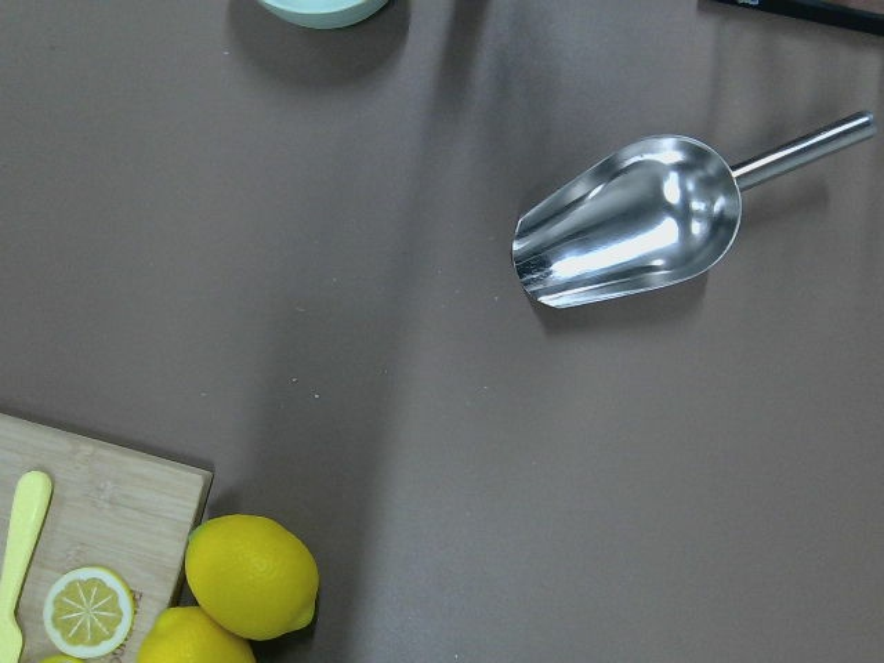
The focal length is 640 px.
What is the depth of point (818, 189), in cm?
45.2
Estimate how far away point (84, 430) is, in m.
0.447
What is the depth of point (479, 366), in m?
0.445
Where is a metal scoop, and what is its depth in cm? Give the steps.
Pixel: (649, 217)
Endpoints: (521, 281), (857, 113)
Apparent size = √((857 − 521)² + (281 − 113)²) = 376 px
Physical size ≈ 23.5 cm
Distance = focal length × physical size ÷ apparent size = 640 × 23.5 ÷ 376 = 40.0 cm
